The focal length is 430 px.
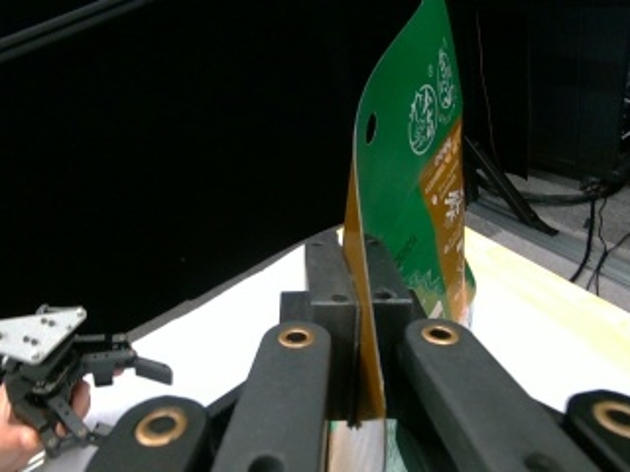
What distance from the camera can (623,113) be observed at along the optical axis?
4.631 feet

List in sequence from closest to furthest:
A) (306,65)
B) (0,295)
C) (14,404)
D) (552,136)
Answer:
(14,404) → (0,295) → (306,65) → (552,136)

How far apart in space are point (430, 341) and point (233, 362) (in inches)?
17.96

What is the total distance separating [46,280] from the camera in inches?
43.10

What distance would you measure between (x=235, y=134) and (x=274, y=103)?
15.1 cm

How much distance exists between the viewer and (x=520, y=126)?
158.4 centimetres

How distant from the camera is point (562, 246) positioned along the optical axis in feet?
4.675

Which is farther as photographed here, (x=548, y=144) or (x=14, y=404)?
(x=548, y=144)

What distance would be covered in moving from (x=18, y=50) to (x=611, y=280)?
1.642 metres

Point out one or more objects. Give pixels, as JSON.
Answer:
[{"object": "pouch", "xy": [410, 197]}]

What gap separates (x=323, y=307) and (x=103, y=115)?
1120mm

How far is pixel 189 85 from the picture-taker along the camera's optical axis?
1104 mm

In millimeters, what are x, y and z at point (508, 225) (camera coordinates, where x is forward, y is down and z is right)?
(1573, -40, 706)

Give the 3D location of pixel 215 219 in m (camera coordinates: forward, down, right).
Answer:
(1.294, -0.051, -0.303)

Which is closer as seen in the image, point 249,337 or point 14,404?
point 14,404

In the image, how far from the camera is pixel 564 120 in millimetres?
1525

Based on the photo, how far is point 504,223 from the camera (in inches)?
62.42

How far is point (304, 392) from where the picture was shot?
0.058m
